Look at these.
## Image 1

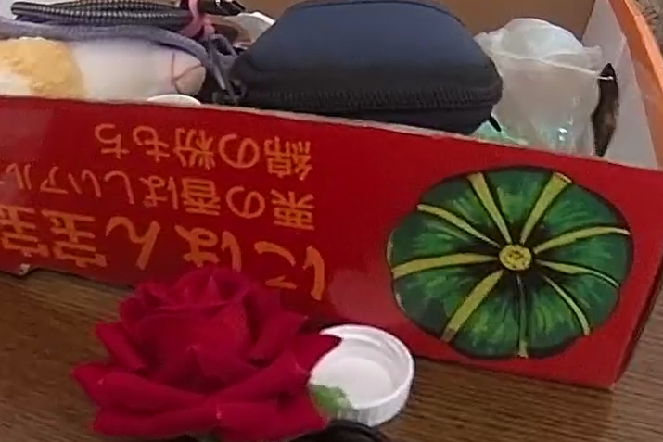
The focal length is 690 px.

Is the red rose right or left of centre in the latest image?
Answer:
left
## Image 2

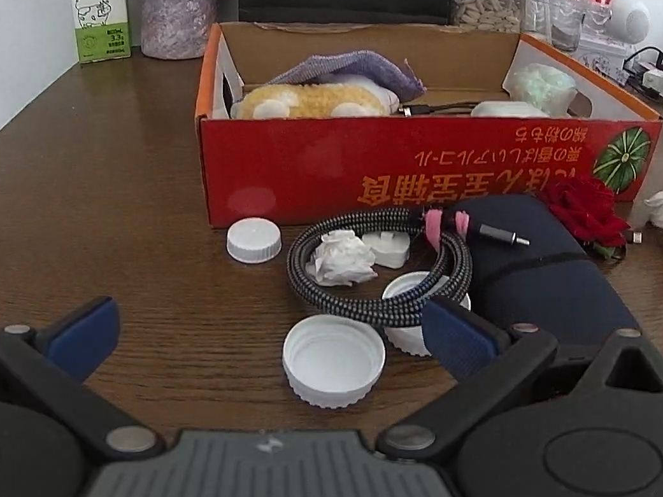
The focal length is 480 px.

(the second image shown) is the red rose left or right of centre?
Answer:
right
